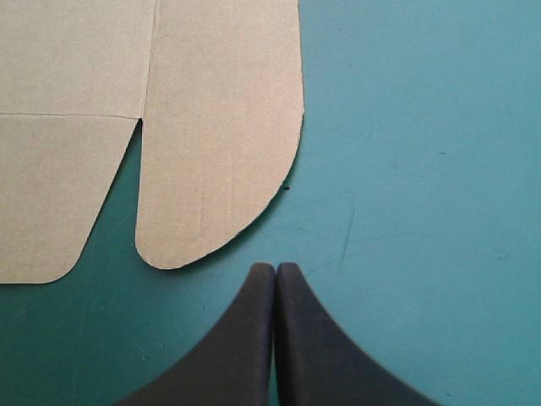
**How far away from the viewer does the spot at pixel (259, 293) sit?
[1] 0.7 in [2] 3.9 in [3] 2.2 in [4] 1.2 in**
2

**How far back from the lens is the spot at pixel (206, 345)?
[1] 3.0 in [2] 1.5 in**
1

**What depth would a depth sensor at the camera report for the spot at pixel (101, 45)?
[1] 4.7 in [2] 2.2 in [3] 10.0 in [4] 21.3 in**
3

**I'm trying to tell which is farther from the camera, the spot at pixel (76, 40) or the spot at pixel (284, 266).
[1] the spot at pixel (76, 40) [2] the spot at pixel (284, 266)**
1

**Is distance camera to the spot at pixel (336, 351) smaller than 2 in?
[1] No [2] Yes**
1

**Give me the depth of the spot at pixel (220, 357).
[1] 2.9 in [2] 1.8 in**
1

